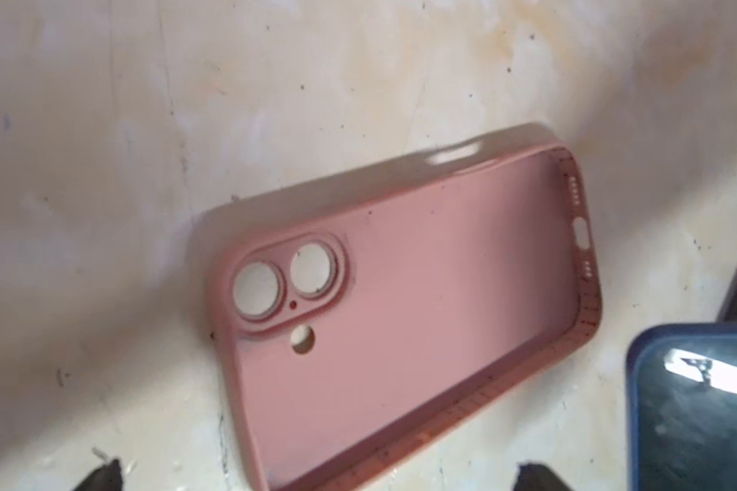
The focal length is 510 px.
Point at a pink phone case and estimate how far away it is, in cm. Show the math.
Location: (458, 302)
Opposite edges: (353, 204), (462, 419)
Span in pixels = sqrt((462 - 353)**2 + (419 - 204)**2) = 241 px
Real span ~ 7.9 cm
Distance from the camera = focal length * real span / span in pixels = 510 * 7.9 / 241 = 16.7 cm
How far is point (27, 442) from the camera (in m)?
0.114
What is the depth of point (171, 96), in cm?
13.2
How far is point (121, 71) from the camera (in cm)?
12.6
